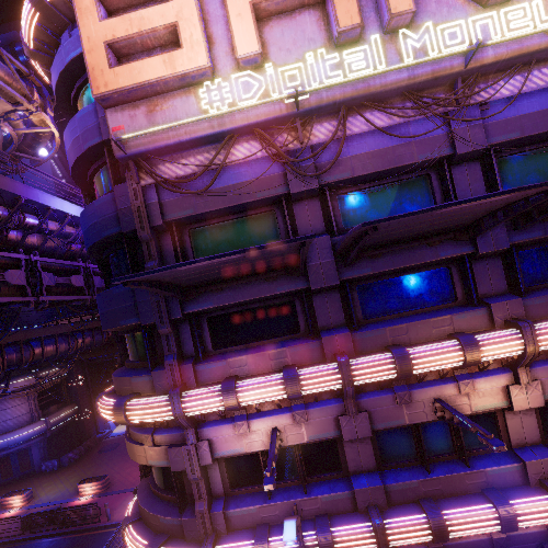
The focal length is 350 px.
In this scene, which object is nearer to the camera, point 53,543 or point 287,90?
point 287,90

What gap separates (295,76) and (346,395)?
30.0 feet

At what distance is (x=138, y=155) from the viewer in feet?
34.5

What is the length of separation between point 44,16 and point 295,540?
681 inches

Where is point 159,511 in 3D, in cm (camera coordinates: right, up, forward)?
(-387, -801, 1121)

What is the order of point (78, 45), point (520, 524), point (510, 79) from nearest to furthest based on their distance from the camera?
point (520, 524), point (510, 79), point (78, 45)

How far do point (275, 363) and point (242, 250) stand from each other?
5.37m

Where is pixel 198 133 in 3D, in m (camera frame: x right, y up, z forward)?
(-2.18, 4.01, 10.26)

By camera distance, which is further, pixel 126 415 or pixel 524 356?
pixel 126 415

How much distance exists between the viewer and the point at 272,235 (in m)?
11.7

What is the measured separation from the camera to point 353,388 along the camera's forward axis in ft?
32.3

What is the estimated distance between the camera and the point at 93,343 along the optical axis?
101 ft

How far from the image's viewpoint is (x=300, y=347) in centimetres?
1080

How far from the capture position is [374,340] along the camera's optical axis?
10714 millimetres

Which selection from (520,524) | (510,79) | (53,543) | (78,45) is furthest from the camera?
(53,543)

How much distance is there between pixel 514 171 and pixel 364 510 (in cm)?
1145

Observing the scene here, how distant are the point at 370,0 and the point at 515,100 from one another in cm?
510

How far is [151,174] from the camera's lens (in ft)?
35.2

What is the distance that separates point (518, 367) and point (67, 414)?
3992cm

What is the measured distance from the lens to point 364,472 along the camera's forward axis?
429 inches

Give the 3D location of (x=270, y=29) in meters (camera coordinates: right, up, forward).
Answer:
(-0.14, 6.83, 10.27)

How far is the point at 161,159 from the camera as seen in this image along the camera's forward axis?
10.6m

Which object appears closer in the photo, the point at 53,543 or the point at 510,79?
the point at 510,79
